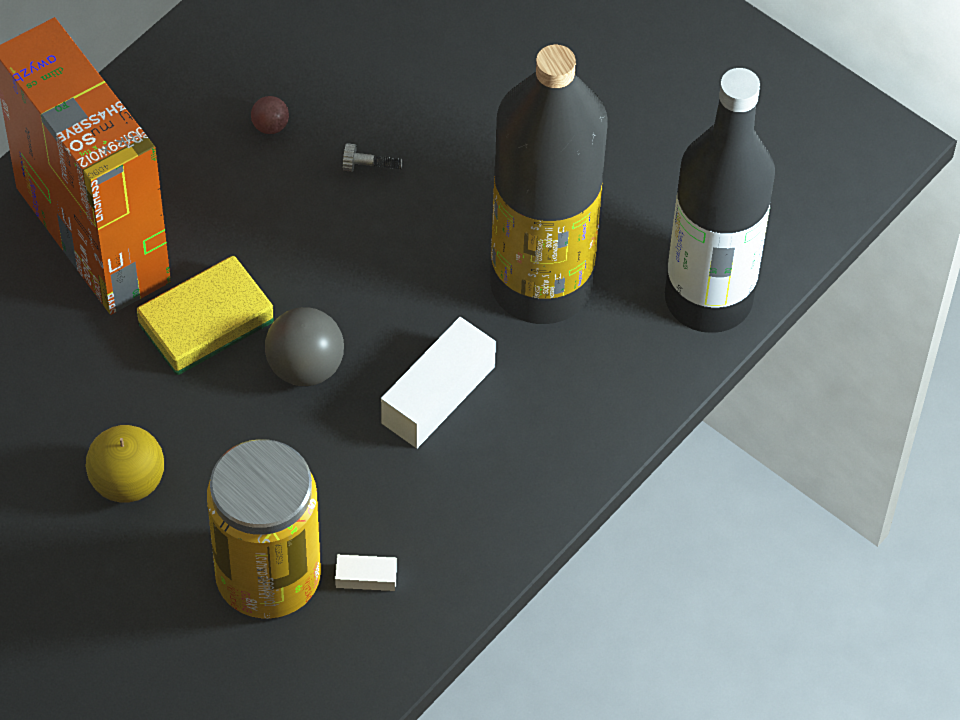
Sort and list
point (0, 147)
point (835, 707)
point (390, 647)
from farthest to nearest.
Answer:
point (0, 147)
point (835, 707)
point (390, 647)

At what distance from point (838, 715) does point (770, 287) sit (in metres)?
0.80

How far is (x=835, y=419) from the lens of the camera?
3.38m

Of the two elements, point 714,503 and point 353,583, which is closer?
point 353,583

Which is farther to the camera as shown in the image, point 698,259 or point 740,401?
point 740,401

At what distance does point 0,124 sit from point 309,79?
102.3cm

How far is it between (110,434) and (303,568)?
0.667ft

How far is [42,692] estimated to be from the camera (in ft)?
8.28

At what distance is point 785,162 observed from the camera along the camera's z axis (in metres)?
2.81

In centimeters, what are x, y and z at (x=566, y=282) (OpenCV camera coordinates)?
(7.2, -6.4, 266.5)

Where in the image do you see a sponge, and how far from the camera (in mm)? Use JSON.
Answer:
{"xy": [205, 315], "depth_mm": 2680}

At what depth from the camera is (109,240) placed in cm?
262.1

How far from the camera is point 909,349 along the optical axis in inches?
125.26

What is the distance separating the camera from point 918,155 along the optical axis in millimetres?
2813

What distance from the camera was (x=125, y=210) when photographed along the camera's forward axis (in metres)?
2.60

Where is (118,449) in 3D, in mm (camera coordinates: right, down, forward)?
(-290, 72, 2573)

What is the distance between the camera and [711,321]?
2697 mm

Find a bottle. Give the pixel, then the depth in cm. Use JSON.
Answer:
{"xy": [721, 214], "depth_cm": 256.2}

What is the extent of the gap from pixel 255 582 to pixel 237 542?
6.0 cm
